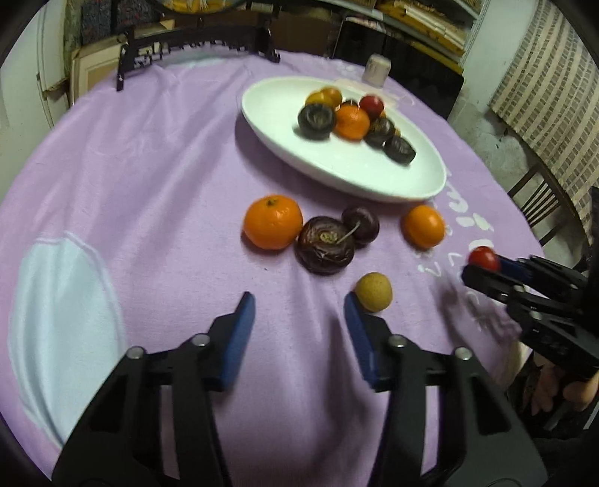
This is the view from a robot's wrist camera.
**Question:** Which one is farther, camera-wise: the big dark wrinkled fruit @ (325, 244) or the point at (171, 345)?
**Answer:** the big dark wrinkled fruit @ (325, 244)

**Question:** Let me know the depth of the small tan fruit @ (374, 292). Give it in m.
**Answer:** 0.135 meters

**Question:** Could you tell me how far apart the big dark wrinkled fruit @ (325, 244) and the soft lilac blanket @ (149, 187) really are? Give it in m.
**Answer:** 0.144 meters

**Question:** The dark plum @ (360, 226) to the point at (171, 345), how far? Give it in m.
**Answer:** 0.146 meters

**Question:** How far does the point at (299, 224) lie from the point of view of this shot? Give it in m.
**Answer:** 0.147 meters

**Question:** which one closer to camera, the point at (145, 75) or the mandarin @ (273, 222)?
**Answer:** the mandarin @ (273, 222)

**Question:** Are the camera and the soft lilac blanket @ (149, 187) separated by more than 0.4 meters?
**Answer:** no

